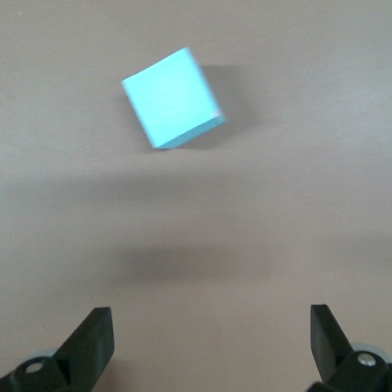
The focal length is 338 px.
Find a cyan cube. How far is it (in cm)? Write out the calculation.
Location: (173, 97)
Edges: (138, 119), (208, 84)
Size in pixels = sqrt((208 - 138)^2 + (119 - 84)^2) = 78 px
Real size ≈ 6.5 cm
Distance from the camera = focal length * real size / size in pixels = 338 * 6.5 / 78 = 28.2 cm
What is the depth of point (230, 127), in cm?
33.3
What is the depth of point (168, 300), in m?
0.358
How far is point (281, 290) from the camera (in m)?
0.349
